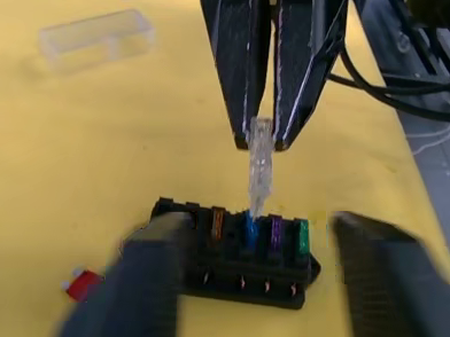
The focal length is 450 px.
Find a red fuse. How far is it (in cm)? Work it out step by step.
Position in the image: (74, 289)
Edges: (69, 294), (90, 272)
Size in pixels = √((90 − 69)² + (294 − 272)²) = 30 px
True size ≈ 1.6 cm
Distance from the camera = focal length × true size ÷ size in pixels = 450 × 1.6 ÷ 30 = 24.0 cm
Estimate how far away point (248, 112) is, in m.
0.092
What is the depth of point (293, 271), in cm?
23.9
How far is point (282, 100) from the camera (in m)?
0.094
